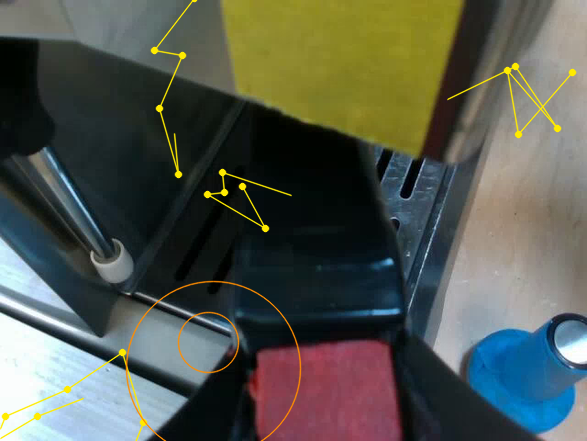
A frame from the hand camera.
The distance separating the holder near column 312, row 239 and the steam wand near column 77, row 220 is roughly 0.12 meters.
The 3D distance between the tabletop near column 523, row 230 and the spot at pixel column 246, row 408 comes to 0.27 meters.
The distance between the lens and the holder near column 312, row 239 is 0.08 meters.
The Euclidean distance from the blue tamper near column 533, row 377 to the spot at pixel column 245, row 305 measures 0.20 meters.
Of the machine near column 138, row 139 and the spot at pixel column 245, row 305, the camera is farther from the machine near column 138, row 139.
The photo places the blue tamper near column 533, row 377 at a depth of 0.24 meters.
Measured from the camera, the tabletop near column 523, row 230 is 0.32 meters away.
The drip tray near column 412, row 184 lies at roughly 0.27 meters from the camera.
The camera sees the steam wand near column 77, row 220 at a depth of 0.18 meters.
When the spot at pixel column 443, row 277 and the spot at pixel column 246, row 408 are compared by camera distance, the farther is the spot at pixel column 443, row 277.
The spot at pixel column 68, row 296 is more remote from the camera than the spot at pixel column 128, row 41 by 0.13 meters.
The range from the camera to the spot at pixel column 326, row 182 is 0.09 meters.
